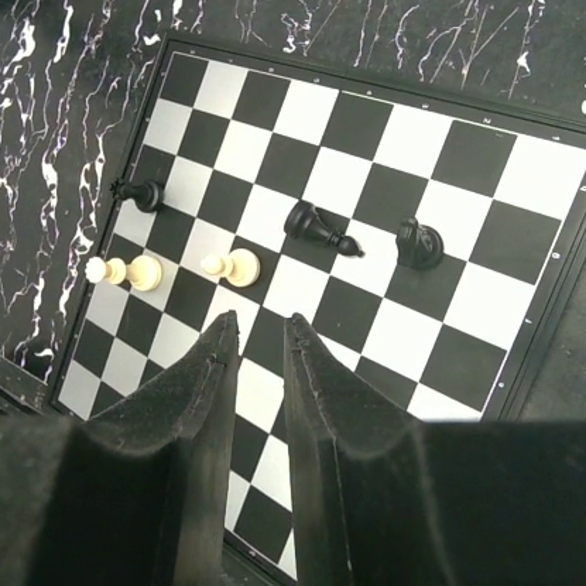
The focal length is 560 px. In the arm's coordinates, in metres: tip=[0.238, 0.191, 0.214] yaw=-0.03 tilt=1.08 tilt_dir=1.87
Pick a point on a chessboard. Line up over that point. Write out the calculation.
Chessboard: at (243, 133)
Where the gripper would land: (427, 325)
Gap right in the picture ≈ -0.117 m
Gap up in the picture ≈ 0.127 m
Picture right, in the arm's axes = (cos(yaw), sin(yaw)) = (cos(-0.03), sin(-0.03)) = (1.000, -0.030)
Picture up, in the arm's axes = (-sin(yaw), cos(yaw)) = (0.030, 1.000)
Move = gap right * picture right + gap up * picture up = -0.117 * (1.000, -0.030) + 0.127 * (0.030, 1.000) = (-0.113, 0.131) m
Target = tip + move = (0.238, 0.191) + (-0.113, 0.131) = (0.125, 0.322) m
Distance to move = sqrt((-0.113)^2 + 0.131^2) = 0.173 m
Already lined up (within 0.02 m)? 0.173 >= 0.02, so no
